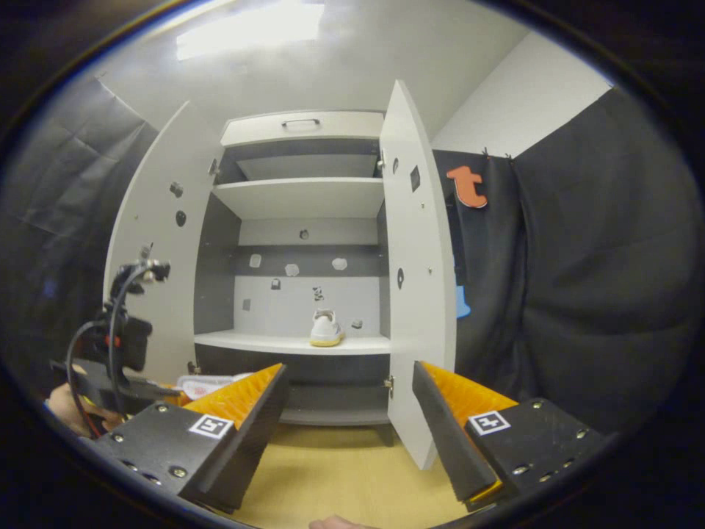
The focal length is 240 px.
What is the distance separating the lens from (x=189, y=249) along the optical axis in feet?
1.483

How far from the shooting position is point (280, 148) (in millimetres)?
619

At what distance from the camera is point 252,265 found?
77.3 centimetres

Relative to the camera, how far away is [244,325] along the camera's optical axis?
724mm

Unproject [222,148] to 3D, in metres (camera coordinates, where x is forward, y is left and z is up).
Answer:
(0.549, 0.388, 0.400)

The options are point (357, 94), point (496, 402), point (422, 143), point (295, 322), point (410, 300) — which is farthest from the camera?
point (357, 94)

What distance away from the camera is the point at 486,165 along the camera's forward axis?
1.068 meters

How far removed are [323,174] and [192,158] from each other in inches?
19.14

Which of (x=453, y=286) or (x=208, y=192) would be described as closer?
(x=453, y=286)

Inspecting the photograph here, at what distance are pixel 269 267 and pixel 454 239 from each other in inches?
31.48

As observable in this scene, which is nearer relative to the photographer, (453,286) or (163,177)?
(453,286)

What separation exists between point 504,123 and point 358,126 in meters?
1.322

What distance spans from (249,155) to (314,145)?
0.719 feet

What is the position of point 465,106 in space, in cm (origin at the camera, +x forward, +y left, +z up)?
(151.7, -105.3, 167.7)

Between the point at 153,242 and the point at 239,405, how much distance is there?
16.26 inches

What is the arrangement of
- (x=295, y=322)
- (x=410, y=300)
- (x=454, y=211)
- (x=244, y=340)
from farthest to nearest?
(x=454, y=211) > (x=295, y=322) > (x=244, y=340) > (x=410, y=300)

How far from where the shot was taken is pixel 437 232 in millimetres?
257

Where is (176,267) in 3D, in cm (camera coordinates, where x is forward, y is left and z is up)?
(40.0, 37.7, -0.5)

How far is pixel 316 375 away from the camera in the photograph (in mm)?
665

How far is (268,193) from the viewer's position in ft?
2.050

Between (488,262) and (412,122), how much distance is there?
34.79 inches

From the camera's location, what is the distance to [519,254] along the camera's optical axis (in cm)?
94.0

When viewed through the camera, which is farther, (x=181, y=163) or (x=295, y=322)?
(x=295, y=322)
